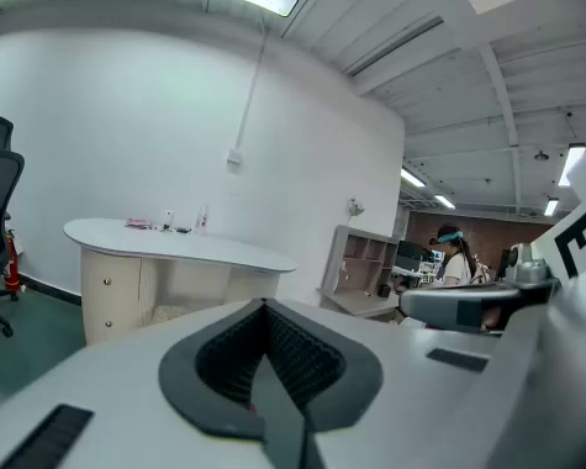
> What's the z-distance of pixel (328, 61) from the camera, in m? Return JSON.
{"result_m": 1.38}
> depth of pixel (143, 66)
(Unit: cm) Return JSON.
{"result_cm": 70}
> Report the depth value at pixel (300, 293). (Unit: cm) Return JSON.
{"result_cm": 165}
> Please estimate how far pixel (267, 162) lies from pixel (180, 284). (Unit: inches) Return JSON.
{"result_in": 43}
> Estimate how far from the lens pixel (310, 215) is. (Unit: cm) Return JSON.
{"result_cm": 154}
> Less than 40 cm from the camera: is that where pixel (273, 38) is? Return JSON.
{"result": false}
